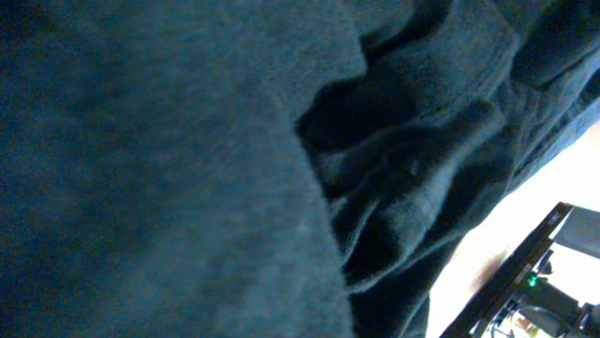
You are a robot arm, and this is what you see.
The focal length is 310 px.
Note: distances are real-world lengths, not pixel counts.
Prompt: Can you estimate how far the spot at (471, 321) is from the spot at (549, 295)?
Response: Best guess: 0.129 metres.

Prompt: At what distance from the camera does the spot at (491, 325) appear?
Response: Estimated at 0.404 metres.

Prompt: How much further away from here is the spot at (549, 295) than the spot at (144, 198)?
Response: Roughly 0.372 metres farther from the camera.

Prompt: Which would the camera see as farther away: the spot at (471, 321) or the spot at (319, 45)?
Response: The spot at (471, 321) is further away.

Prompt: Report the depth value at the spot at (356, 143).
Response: 0.090 metres.

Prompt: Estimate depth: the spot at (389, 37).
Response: The depth is 0.089 metres.

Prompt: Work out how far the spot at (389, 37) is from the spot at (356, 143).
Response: Estimated: 0.032 metres.

